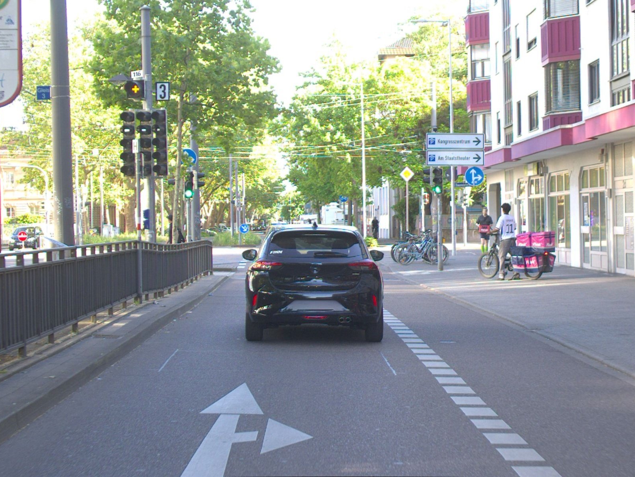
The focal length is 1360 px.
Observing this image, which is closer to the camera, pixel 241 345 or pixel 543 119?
pixel 241 345

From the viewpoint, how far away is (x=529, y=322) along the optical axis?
65.9 feet

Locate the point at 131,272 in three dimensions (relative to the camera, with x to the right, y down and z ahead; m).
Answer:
(-2.61, 0.47, 19.10)

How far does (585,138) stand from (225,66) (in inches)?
376

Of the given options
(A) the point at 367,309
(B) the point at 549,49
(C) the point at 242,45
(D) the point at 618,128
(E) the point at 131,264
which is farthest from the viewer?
(B) the point at 549,49

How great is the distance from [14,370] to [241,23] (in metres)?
23.4

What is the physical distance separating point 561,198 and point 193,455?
1444 inches

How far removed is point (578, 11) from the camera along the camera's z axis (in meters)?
38.9

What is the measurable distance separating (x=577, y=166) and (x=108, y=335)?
27825mm

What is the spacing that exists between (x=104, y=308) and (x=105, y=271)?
449mm

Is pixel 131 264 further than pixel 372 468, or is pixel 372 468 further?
pixel 131 264

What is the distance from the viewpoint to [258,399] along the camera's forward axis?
37.3ft

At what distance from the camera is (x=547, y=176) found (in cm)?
4684

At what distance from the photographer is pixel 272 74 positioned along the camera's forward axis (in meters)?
34.8

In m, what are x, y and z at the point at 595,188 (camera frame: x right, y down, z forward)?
(8.05, -1.44, 39.32)

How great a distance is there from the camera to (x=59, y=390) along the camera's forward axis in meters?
10.7

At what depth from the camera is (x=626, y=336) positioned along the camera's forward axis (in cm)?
1733

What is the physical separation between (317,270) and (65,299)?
314 centimetres

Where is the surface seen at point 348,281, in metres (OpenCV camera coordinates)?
(0.36, 0.50, 15.82)

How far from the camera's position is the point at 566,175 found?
43363 mm

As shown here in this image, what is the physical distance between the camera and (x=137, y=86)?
33.7 meters

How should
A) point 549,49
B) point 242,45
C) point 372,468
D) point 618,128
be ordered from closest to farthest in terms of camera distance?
point 372,468 → point 618,128 → point 242,45 → point 549,49

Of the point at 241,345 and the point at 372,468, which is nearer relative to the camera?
the point at 372,468
